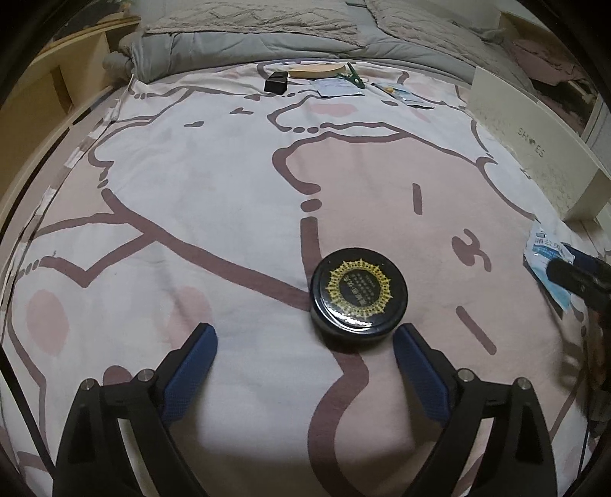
Operator: Next: the gold-patterned lid near (359, 293) or the small black block near (276, 82), which is closer to the camera?
Robot: Looking at the gold-patterned lid near (359, 293) and the small black block near (276, 82), what sits nearer the lens is the gold-patterned lid.
Operator: Next: the green clip near (353, 77) or the surface at (248, 451), which is closer to the camera?
Robot: Looking at the green clip near (353, 77) and the surface at (248, 451), what sits nearer the lens is the surface at (248, 451).
Operator: Next: the surface at (199, 342) or the surface at (255, 287), which is closer to the camera?
Robot: Looking at the surface at (199, 342) and the surface at (255, 287), what sits nearer the lens is the surface at (199, 342).
Operator: Next: the surface at (151, 157) or the surface at (163, 254), which is closer to the camera?
Robot: Looking at the surface at (151, 157) and the surface at (163, 254), what sits nearer the lens is the surface at (163, 254).
